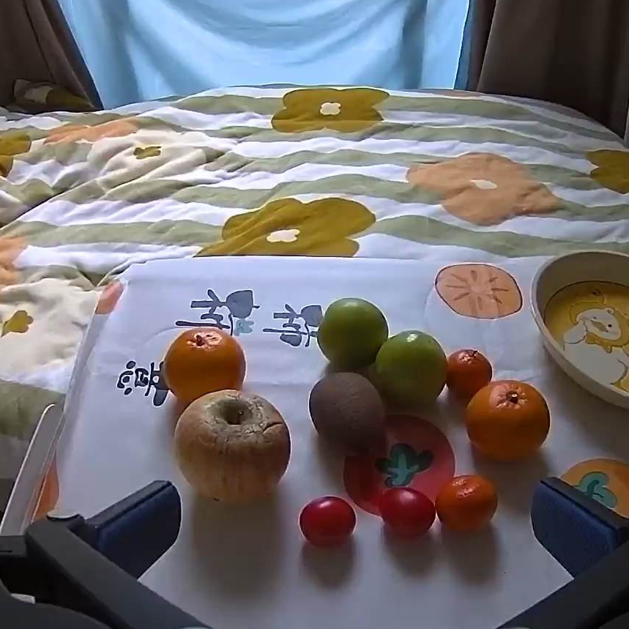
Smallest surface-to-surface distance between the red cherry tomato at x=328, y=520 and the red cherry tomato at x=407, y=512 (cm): 1.7 cm
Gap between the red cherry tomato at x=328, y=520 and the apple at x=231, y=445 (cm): 2.1 cm
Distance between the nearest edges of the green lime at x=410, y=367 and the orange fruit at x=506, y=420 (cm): 2.9 cm
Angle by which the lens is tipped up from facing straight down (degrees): 48°
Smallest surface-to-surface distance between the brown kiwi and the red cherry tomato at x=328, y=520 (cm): 4.2 cm
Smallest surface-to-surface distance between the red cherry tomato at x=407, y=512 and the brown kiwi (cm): 3.4 cm
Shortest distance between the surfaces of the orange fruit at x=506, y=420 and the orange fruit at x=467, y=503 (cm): 2.7 cm
